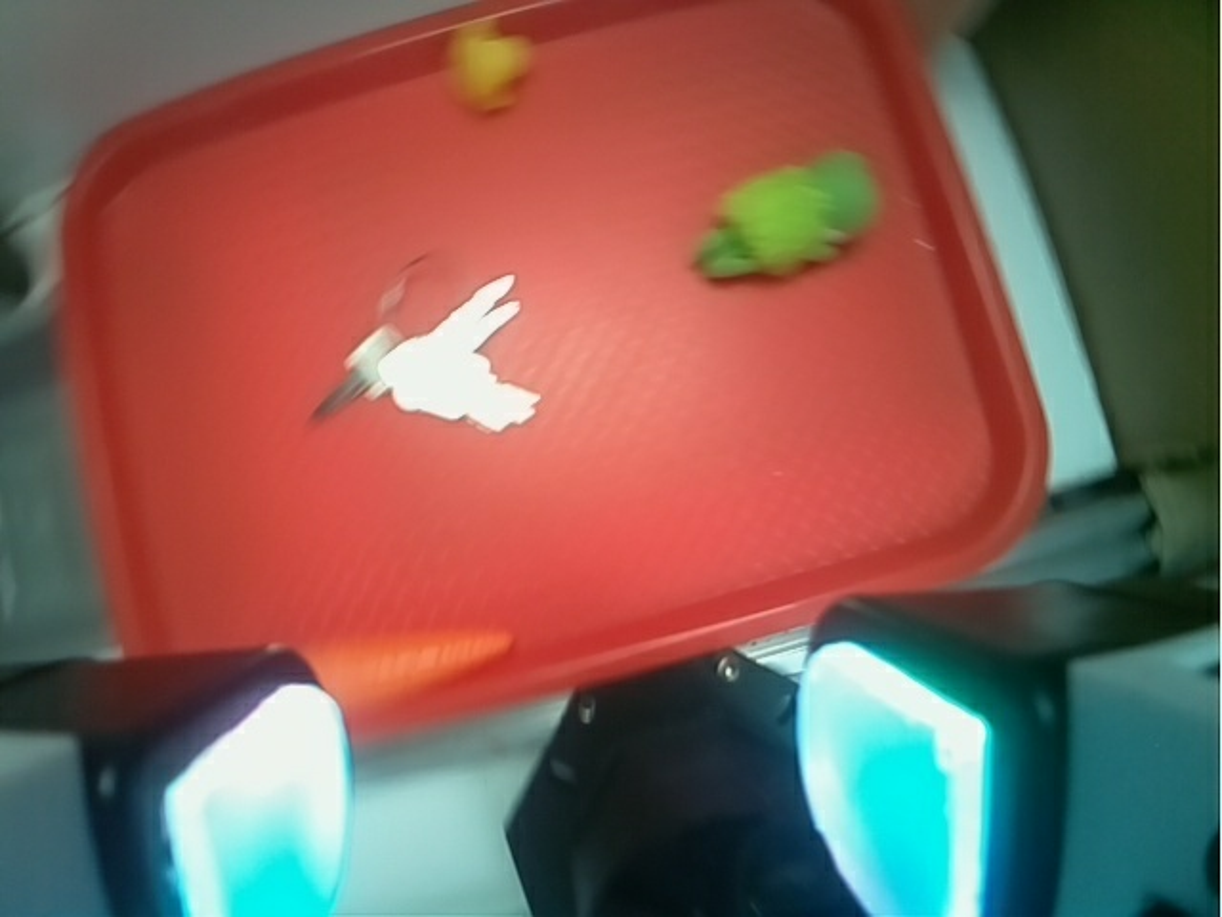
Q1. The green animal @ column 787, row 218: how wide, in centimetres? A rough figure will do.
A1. around 4 centimetres

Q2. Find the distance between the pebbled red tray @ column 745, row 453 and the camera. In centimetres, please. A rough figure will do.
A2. around 28 centimetres

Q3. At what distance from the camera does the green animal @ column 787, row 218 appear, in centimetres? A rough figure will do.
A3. around 25 centimetres

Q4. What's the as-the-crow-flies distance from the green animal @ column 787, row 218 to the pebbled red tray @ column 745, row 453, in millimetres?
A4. around 98 millimetres

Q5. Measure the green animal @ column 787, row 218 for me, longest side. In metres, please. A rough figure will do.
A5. around 0.08 metres

